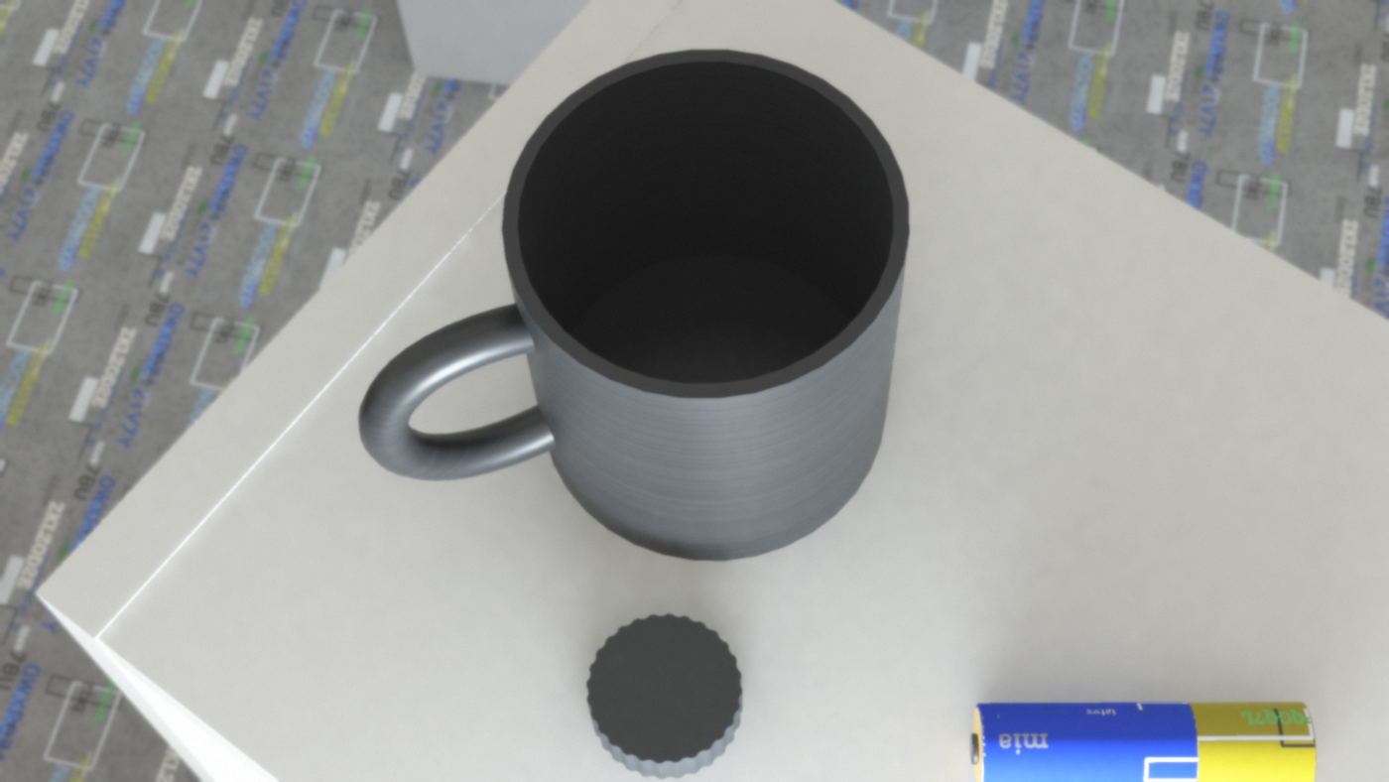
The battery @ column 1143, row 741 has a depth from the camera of 15.7 inches.
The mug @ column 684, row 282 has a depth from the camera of 18.2 inches.
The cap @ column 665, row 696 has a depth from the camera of 16.2 inches.
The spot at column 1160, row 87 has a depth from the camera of 85.4 inches.
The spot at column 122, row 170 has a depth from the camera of 85.1 inches.
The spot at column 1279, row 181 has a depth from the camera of 83.2 inches.
